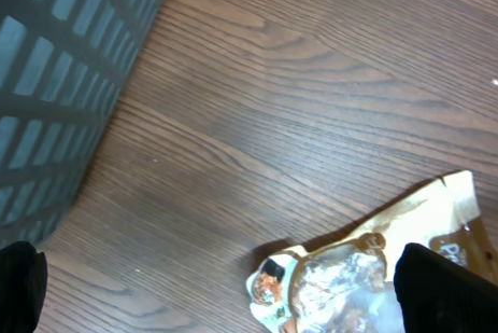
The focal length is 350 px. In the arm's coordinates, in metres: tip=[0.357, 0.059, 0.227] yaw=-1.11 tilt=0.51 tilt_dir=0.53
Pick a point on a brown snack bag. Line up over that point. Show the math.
Brown snack bag: pixel (322, 290)
Where the gripper would land: (216, 189)
Error right in the image: about 0.093 m
Error up in the image: about -0.085 m
Image right, in the arm's axes = (cos(yaw), sin(yaw)) = (cos(-1.11), sin(-1.11)) = (0.445, -0.896)
Image up, in the arm's axes = (-sin(yaw), cos(yaw)) = (0.896, 0.445)
Move = error right * image right + error up * image up = 0.093 * (0.445, -0.896) + (-0.085) * (0.896, 0.445) = (-0.035, -0.121) m
Goal = tip + move = (0.357, 0.059) + (-0.035, -0.121) = (0.322, -0.062) m
Distance to move = sqrt((-0.035)^2 + (-0.121)^2) = 0.126 m
Already lined up (within 0.02 m)? 0.126 >= 0.02, so no
